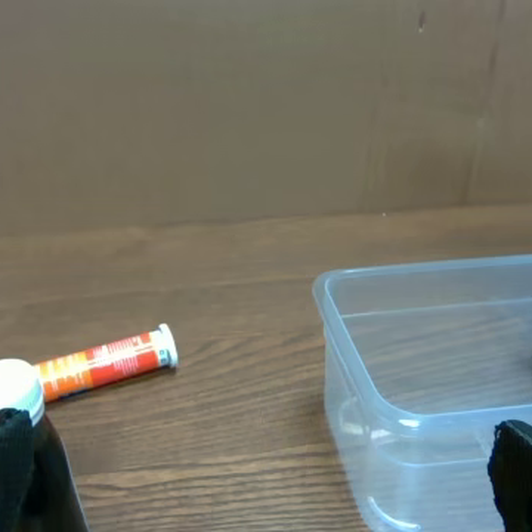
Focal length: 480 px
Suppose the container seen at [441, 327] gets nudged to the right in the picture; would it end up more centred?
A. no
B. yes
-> A. no
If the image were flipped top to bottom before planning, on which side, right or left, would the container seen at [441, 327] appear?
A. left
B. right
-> B. right
